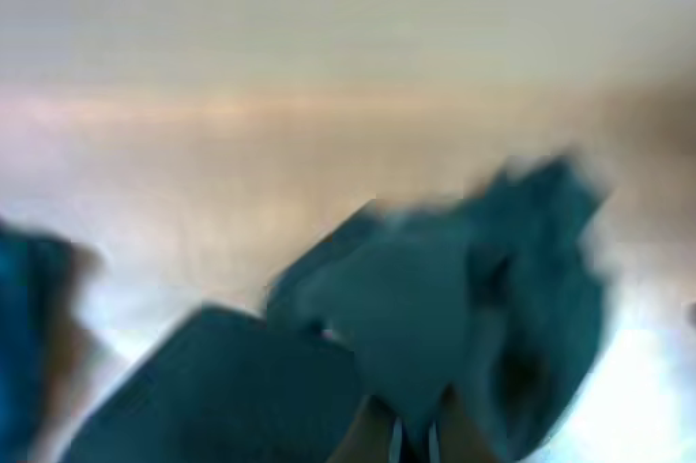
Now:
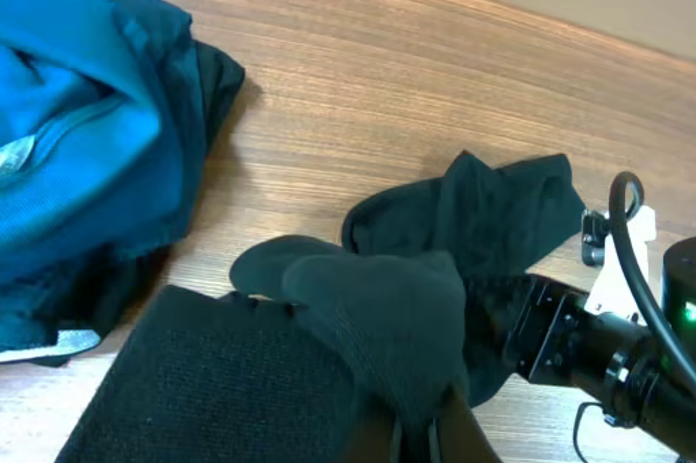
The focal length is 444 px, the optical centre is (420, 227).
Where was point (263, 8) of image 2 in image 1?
[81, 168]
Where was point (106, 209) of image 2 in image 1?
out of view
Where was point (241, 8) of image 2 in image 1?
[57, 175]
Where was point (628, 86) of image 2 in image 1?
[468, 126]
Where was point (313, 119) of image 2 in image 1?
[164, 260]
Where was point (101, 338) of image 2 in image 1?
out of view
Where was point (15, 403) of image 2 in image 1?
out of view
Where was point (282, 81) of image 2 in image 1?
[120, 233]
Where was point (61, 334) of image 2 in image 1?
out of view
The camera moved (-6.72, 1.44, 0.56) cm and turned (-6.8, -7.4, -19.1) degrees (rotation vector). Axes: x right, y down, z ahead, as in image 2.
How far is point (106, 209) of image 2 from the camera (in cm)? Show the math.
Match in image 1: out of view, so can't triangulate
Depth by eye ≈ 26.4 cm
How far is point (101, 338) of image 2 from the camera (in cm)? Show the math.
Match in image 1: out of view, so can't triangulate
Depth by eye ≈ 28.6 cm
